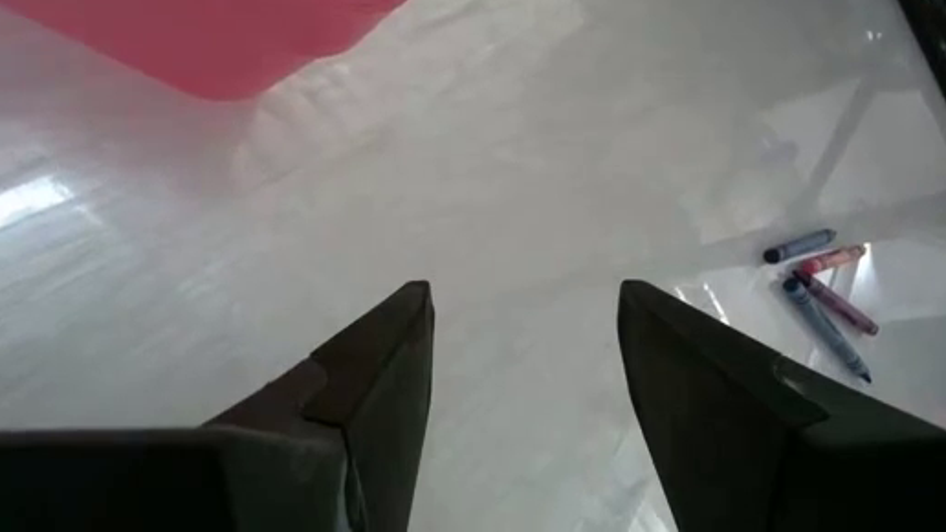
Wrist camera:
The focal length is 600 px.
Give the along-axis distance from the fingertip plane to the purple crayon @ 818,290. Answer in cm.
Around 23.3 cm.
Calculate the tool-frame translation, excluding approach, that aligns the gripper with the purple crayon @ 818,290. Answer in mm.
206 mm to the right; 119 mm down.
